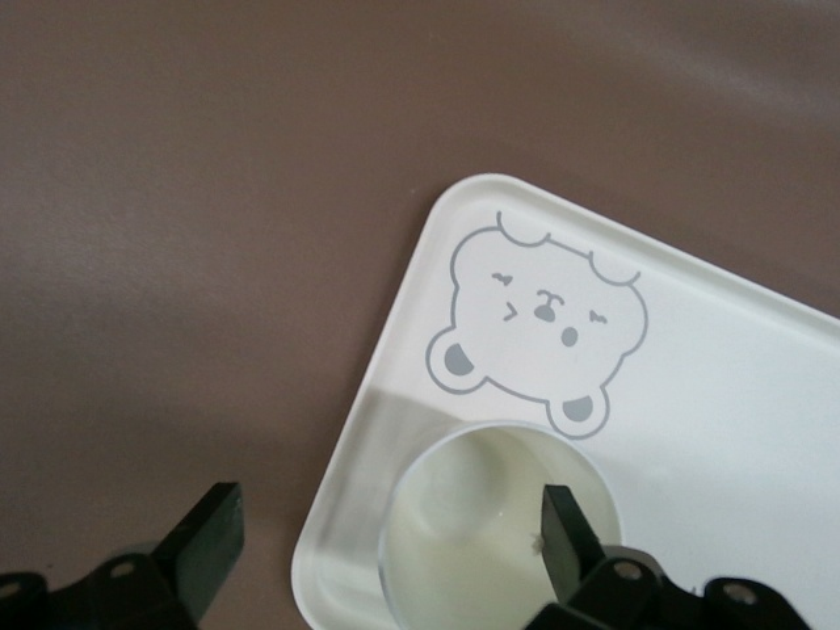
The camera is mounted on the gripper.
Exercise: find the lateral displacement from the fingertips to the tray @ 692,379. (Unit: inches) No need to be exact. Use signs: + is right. 6
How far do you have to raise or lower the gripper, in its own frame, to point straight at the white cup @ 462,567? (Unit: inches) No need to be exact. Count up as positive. -2
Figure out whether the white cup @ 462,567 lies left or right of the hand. right
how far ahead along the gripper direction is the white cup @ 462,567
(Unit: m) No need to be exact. 0.05
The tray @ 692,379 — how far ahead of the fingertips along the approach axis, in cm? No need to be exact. 9
